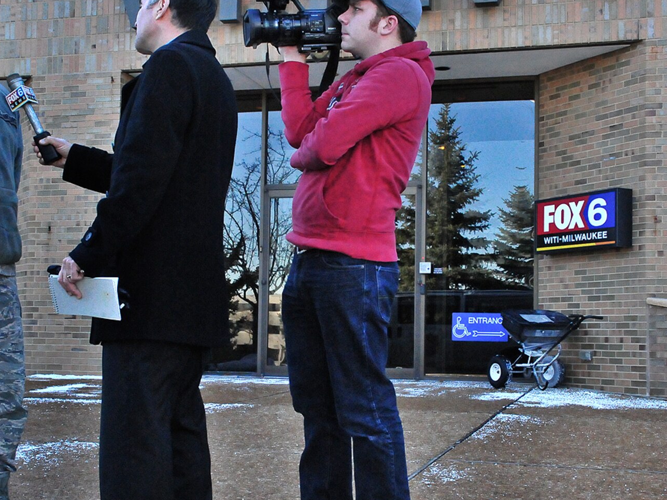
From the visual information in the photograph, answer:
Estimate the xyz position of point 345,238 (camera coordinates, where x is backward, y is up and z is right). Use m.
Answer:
(-2.93, 0.04, 0.04)

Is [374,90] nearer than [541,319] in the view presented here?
Yes

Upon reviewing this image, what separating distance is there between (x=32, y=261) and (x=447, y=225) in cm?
532

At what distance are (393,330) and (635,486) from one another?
6.84 m

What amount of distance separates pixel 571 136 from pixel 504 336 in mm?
2547

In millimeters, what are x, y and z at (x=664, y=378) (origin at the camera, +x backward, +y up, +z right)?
(-9277, -1360, 3498)

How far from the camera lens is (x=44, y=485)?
13.4 ft

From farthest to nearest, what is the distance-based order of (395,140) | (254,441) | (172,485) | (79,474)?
(254,441), (79,474), (395,140), (172,485)

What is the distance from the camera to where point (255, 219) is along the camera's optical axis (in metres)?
11.6

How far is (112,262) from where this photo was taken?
259 centimetres

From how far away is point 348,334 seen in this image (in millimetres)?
2884

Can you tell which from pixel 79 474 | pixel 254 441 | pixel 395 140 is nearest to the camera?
pixel 395 140

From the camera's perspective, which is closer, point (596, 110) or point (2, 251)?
point (2, 251)

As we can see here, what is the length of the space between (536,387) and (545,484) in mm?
5732

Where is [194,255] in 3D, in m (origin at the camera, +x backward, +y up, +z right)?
(-2.64, -0.02, -0.42)

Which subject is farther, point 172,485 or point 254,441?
point 254,441

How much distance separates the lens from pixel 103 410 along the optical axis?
8.39 ft

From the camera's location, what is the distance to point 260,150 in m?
11.7

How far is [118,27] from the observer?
1091 cm

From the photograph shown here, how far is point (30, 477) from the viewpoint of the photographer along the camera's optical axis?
4249 mm

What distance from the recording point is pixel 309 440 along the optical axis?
3.09m

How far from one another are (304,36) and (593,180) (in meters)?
7.72

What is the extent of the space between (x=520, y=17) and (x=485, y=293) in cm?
335
